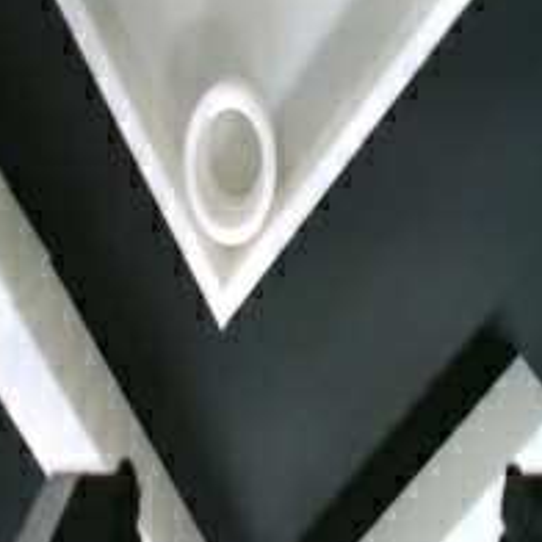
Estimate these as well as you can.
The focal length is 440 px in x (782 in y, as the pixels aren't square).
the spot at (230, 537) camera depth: 22 centimeters.
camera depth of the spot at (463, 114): 18 centimeters.
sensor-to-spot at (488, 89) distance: 18 centimeters.
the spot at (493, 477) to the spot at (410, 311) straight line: 5 centimeters.
